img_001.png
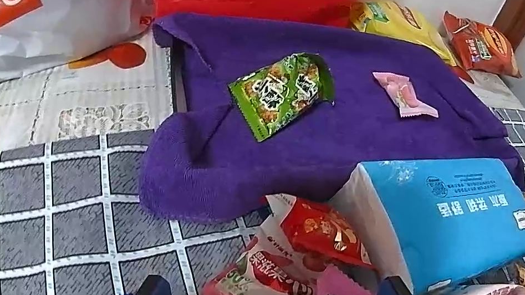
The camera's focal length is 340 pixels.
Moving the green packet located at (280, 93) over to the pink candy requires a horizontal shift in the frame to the right.
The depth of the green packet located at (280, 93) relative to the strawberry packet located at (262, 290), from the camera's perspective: farther.
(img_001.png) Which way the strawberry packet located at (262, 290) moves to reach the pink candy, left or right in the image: right.
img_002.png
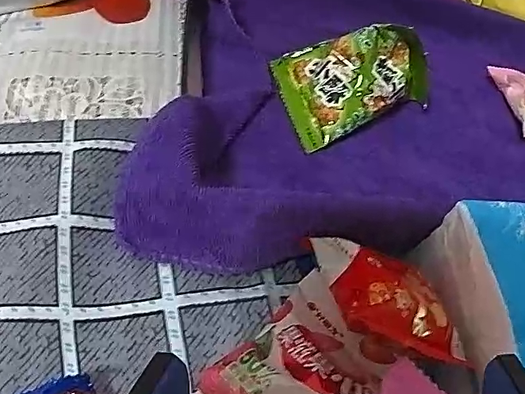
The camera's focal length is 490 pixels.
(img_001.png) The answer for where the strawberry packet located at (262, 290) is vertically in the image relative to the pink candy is down.
